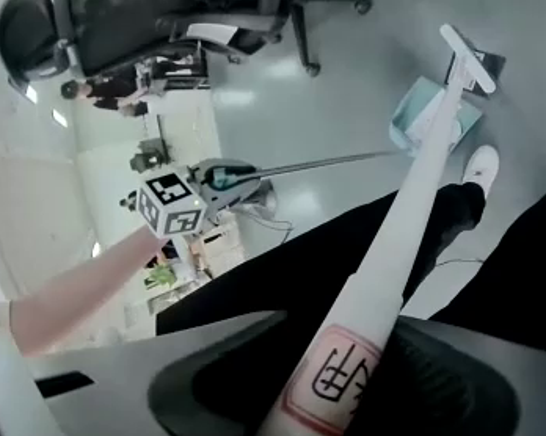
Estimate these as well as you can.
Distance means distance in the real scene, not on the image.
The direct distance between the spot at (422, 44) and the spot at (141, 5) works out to 94.0cm.
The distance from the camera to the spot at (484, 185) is 52.8cm.
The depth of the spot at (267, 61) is 138.1cm.
